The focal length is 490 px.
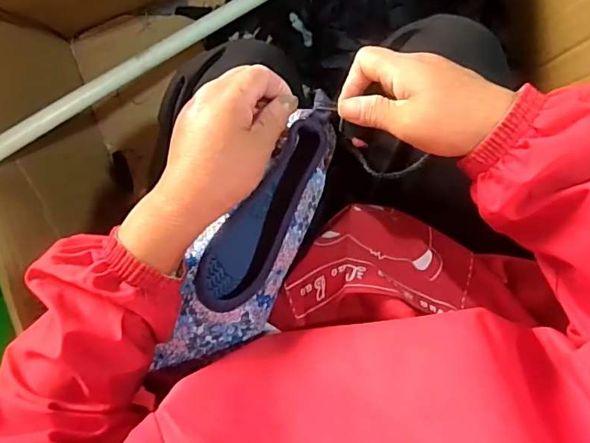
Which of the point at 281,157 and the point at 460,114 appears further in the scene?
the point at 281,157

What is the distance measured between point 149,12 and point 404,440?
0.811 meters

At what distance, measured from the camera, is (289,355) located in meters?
0.347

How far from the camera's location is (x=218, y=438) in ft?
0.908

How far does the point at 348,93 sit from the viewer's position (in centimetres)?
37.8

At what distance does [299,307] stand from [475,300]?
0.157 metres

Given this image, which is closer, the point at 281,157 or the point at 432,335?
the point at 432,335

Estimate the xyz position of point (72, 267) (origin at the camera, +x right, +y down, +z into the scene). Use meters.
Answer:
(-0.146, 0.030, 0.321)

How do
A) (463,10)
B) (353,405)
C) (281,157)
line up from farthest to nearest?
(463,10) > (281,157) > (353,405)

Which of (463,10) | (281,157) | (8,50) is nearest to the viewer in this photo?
(281,157)

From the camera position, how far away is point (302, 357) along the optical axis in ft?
1.125

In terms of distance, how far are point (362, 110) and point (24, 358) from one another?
290 mm

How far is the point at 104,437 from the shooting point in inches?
12.45

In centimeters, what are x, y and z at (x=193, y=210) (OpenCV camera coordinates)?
(-6.8, -0.7, 32.8)

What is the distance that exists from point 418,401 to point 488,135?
0.554ft

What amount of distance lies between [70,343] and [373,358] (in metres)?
0.197

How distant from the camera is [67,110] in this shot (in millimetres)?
622

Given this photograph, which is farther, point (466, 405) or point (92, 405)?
point (92, 405)

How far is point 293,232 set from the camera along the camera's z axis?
0.406 metres

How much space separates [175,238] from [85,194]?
51.8cm

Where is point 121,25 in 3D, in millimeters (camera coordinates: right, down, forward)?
(-303, -341, 850)

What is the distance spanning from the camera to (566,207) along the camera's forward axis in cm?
30.6

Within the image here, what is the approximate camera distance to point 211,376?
328 mm
